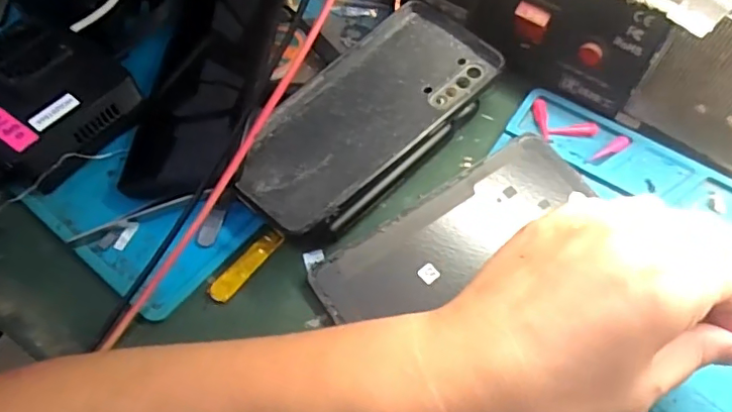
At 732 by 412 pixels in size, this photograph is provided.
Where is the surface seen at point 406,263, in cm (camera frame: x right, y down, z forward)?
(2.1, 2.9, 28.8)

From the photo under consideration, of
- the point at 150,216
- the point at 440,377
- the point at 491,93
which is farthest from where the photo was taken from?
the point at 491,93

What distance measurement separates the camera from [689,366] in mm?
215

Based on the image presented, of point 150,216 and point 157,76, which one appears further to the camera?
point 157,76

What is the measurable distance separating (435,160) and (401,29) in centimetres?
8.3

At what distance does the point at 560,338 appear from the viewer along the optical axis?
190mm

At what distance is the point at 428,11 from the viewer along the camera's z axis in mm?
343

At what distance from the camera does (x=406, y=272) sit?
0.937 ft

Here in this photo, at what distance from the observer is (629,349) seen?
18.8 centimetres

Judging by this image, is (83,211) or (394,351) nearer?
(394,351)

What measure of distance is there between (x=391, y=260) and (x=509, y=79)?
0.140 metres

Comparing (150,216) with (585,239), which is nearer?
(585,239)

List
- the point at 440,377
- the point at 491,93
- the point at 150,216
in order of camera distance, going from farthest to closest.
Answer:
the point at 491,93 > the point at 150,216 > the point at 440,377

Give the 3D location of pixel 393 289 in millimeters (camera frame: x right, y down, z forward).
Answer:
(14, 42, 282)

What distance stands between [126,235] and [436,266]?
16.3 cm

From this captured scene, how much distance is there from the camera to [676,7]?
0.257 meters

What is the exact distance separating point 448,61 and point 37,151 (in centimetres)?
22.7

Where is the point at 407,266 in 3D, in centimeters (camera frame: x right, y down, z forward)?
(2.1, 3.1, 28.7)

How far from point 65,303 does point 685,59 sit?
0.346m

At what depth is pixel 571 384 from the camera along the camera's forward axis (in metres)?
0.189

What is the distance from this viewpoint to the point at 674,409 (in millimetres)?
254

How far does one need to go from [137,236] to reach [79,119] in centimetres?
7.2

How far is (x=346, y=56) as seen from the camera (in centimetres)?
33.4
